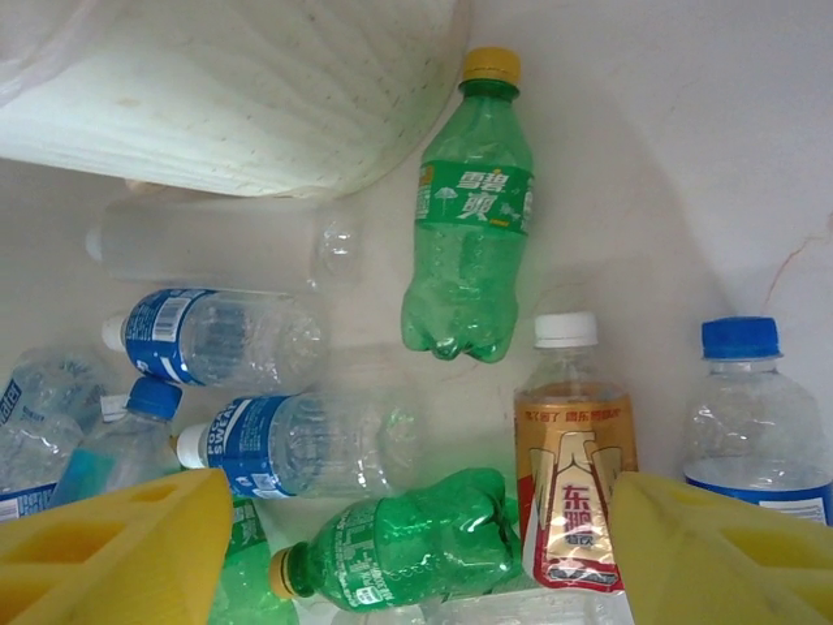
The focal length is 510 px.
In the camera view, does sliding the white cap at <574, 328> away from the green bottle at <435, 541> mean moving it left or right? Right.
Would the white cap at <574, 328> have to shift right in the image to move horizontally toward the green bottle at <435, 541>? No.
